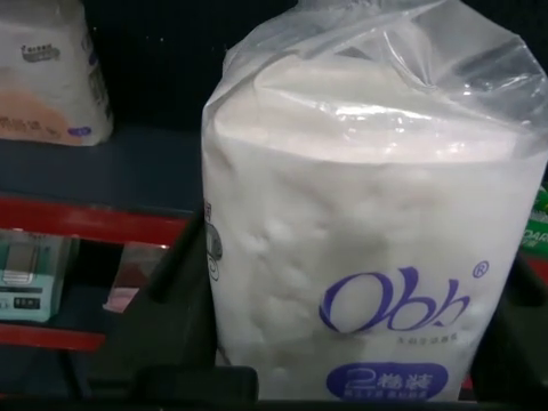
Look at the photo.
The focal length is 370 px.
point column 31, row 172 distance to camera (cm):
43.5
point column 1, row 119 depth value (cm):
43.5
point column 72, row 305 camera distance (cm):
73.7
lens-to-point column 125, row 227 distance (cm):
42.3
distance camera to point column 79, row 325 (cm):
71.8
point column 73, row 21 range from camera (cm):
36.9
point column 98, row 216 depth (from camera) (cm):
41.9
